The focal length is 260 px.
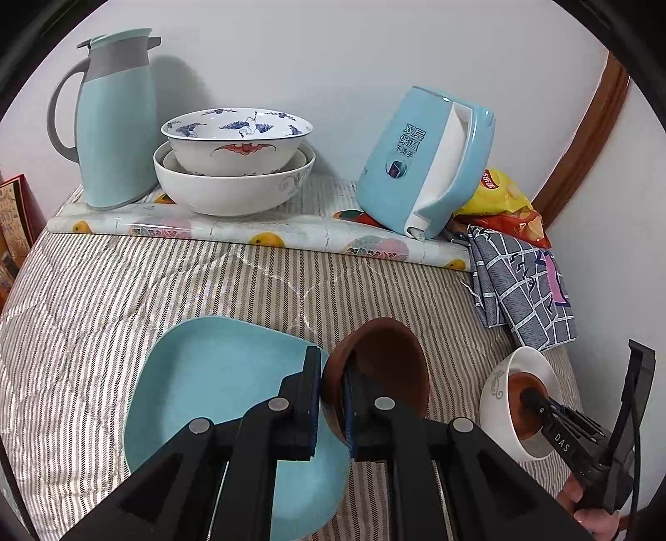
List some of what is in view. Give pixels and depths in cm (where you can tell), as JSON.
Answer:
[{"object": "small brown bowl", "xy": [386, 362], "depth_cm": 12.8}, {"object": "light blue jug", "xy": [112, 121]}, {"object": "tilted blue kettle", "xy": [424, 162], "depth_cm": 25.7}, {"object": "light blue plate", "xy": [207, 374], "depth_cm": 15.9}, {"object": "white bowl", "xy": [497, 387], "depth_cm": 18.0}]

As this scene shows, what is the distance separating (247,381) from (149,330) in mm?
102

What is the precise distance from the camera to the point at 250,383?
165 millimetres

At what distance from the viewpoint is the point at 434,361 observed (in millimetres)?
238

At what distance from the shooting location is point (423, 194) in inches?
10.86

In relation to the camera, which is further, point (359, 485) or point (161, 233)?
point (161, 233)

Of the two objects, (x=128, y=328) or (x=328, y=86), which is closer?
(x=128, y=328)

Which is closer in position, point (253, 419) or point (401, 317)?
point (253, 419)

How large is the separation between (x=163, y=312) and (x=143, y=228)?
104mm

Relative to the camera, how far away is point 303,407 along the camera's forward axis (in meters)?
0.076

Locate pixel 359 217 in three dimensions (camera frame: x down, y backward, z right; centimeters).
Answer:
(-10.0, -34.4, 4.2)

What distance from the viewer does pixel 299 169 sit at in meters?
0.233

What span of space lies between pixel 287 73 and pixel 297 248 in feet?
0.860

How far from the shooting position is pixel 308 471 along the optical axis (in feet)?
0.466

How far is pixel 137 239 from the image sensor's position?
22.5 cm

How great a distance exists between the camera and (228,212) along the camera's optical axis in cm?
23.3

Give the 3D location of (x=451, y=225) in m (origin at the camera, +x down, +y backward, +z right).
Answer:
(-0.105, -0.374, 0.200)

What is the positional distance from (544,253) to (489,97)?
305 millimetres
